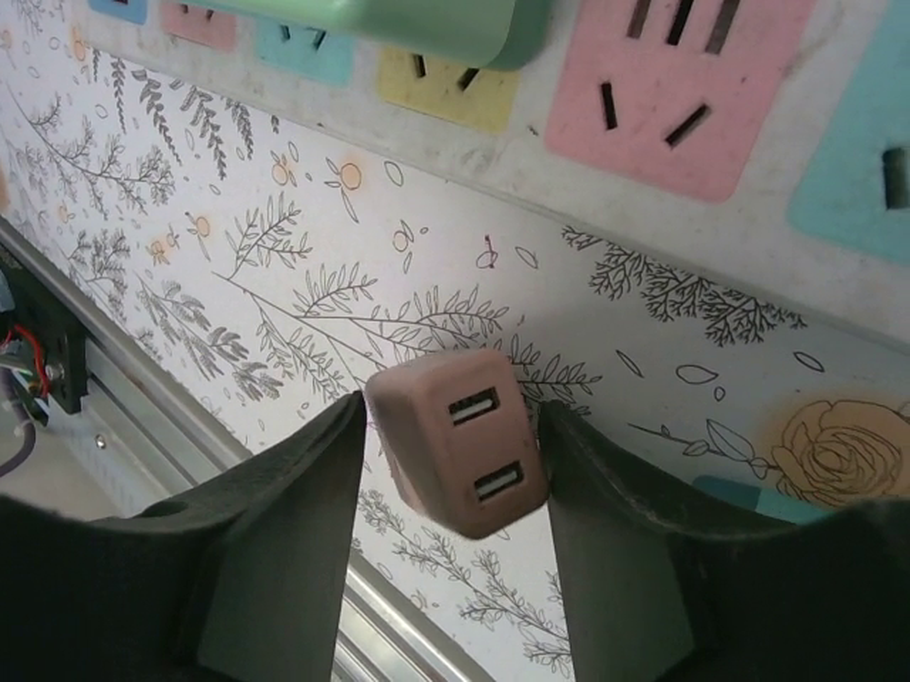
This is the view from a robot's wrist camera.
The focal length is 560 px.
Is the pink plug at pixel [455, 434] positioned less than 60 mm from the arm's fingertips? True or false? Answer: True.
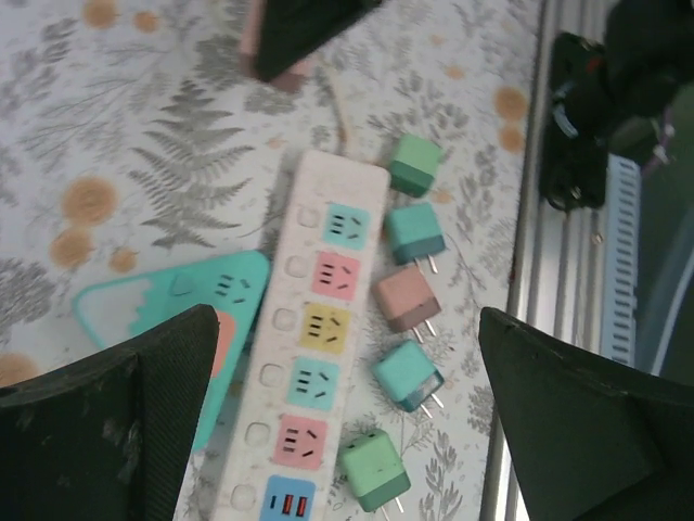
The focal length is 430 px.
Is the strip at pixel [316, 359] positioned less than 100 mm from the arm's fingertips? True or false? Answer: False.
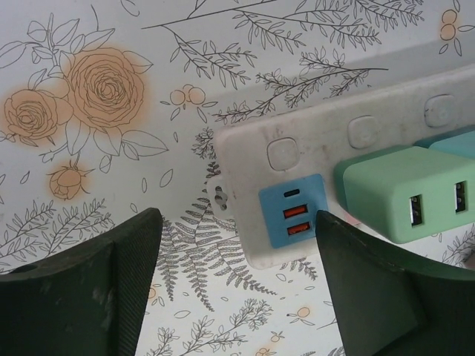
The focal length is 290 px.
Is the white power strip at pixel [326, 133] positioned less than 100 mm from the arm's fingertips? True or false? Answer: True.
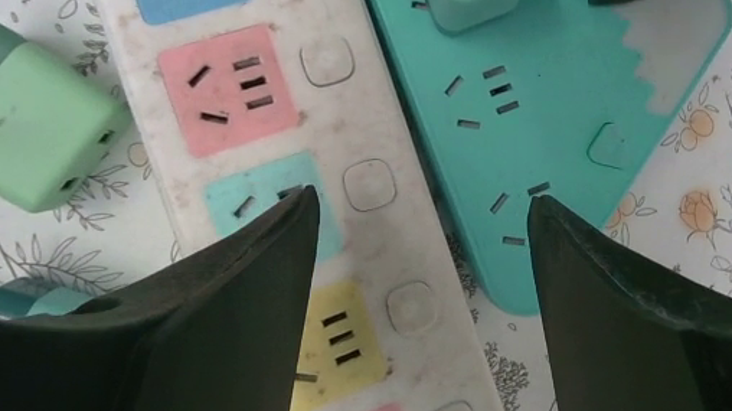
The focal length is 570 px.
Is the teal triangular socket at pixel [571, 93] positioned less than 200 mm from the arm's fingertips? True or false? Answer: True.
